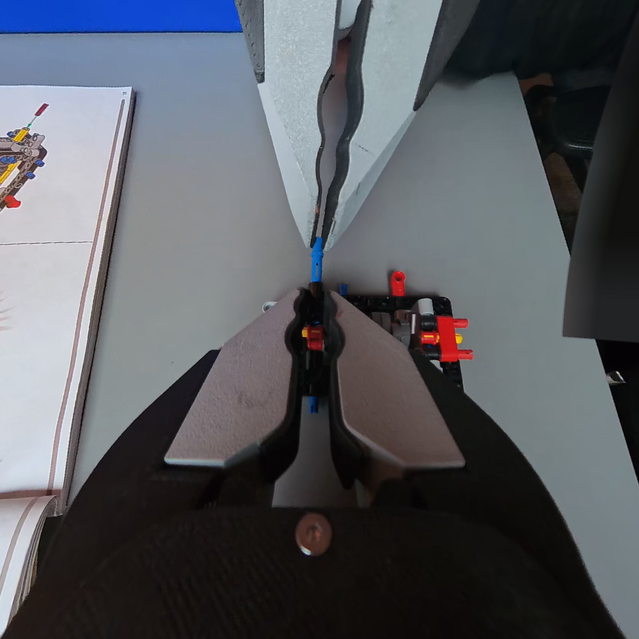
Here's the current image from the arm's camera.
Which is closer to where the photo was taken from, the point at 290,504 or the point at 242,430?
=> The point at 242,430
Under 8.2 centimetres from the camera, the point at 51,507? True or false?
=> False
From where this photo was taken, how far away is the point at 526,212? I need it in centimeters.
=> Approx. 21.2 centimetres
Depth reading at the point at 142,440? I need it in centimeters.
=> Approx. 6.8 centimetres
